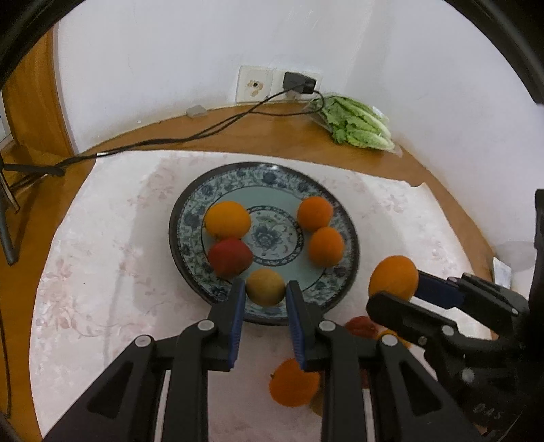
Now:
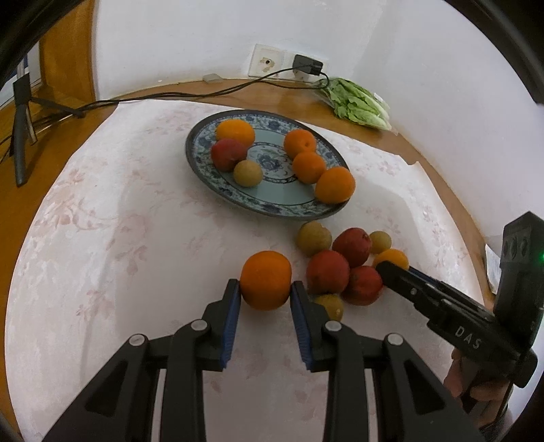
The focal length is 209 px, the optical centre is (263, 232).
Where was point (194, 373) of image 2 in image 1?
on the gripper
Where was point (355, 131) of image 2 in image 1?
[357, 157]
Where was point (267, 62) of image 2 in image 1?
[255, 85]
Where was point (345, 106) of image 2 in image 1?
[344, 128]
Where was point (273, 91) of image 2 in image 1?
[264, 120]
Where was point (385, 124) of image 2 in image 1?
[387, 143]
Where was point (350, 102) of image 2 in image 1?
[349, 123]
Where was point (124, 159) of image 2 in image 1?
[108, 246]
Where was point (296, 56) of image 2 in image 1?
[286, 74]
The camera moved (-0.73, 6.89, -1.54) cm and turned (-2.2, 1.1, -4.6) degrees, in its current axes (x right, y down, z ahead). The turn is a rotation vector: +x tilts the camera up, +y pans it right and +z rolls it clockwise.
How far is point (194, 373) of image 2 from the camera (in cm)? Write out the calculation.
In image 1: it moves with the camera, so can't triangulate
Estimated depth ≈ 5.3 cm
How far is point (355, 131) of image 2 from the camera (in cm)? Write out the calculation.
In image 1: (357, 157)
Lens distortion: too large to triangulate
Estimated depth ≈ 36.5 cm
